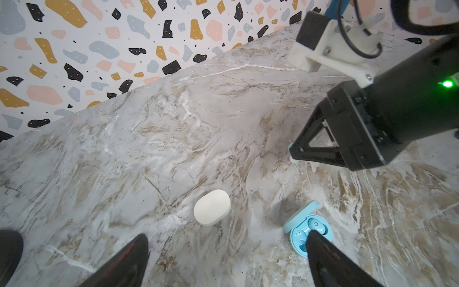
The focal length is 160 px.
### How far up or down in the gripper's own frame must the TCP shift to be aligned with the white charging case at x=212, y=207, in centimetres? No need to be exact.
Down: 10 cm

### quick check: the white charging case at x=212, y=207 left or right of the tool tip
Left

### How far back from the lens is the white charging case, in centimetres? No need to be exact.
Around 24 cm

